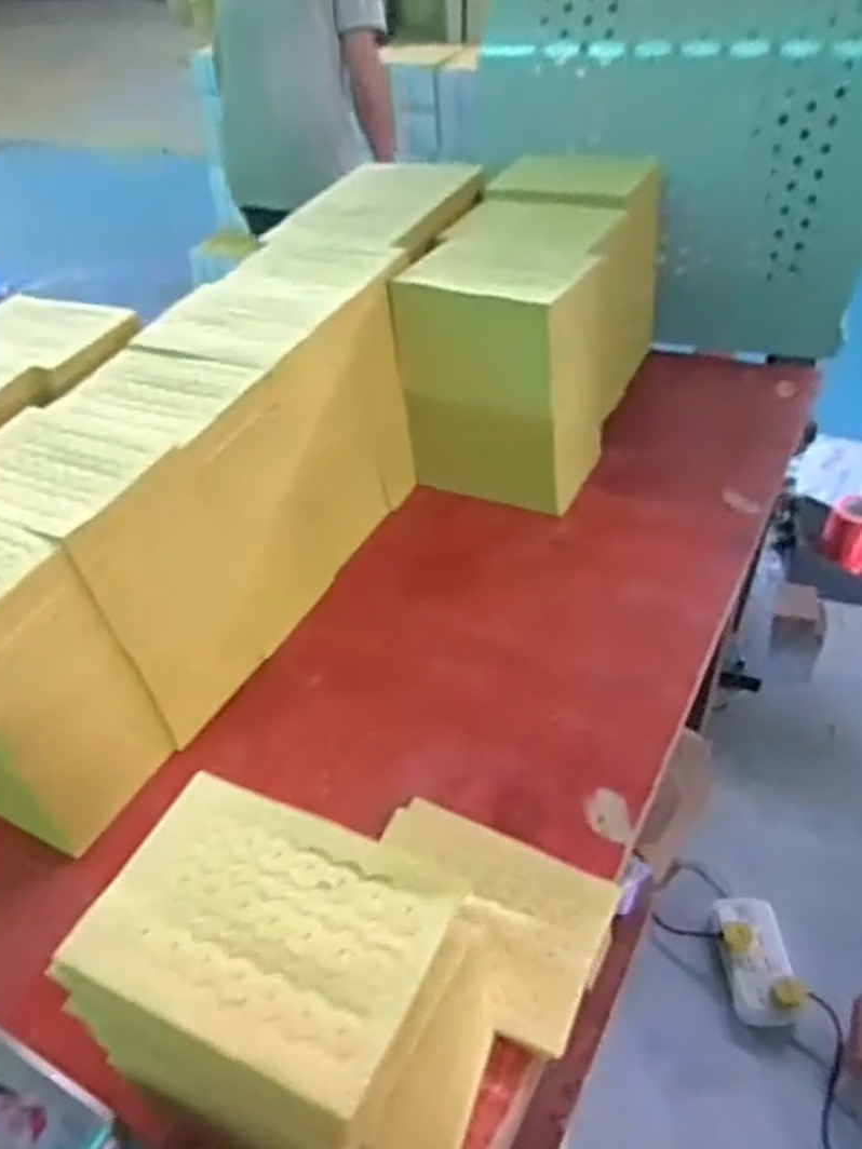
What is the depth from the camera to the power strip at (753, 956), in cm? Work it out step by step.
Edges: (743, 897), (776, 1028)
Actual span parallel to the image plane ≈ 22.1 cm
Span in the image = sqrt((776 - 743)^2 + (1028 - 897)^2) = 135 px
Focal length ≈ 860 px
Depth = focal length * actual span / span in the image = 860 * 22.1 / 135 = 140.8 cm
